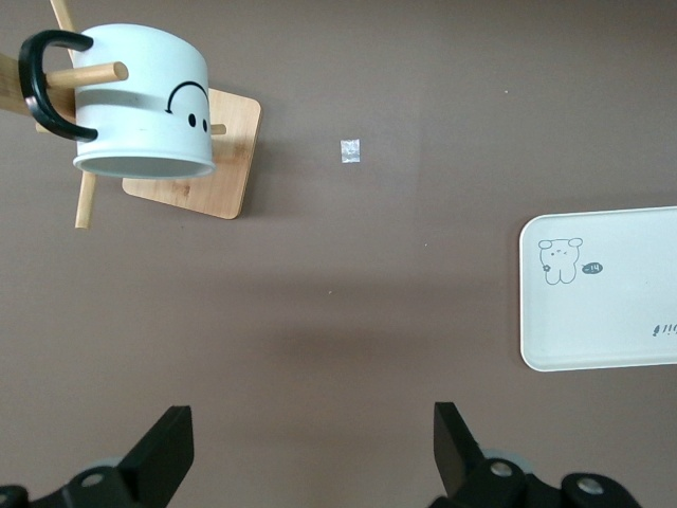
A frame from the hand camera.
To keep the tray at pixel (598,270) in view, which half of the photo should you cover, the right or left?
left
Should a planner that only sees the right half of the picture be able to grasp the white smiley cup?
no
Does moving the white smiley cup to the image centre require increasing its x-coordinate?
yes
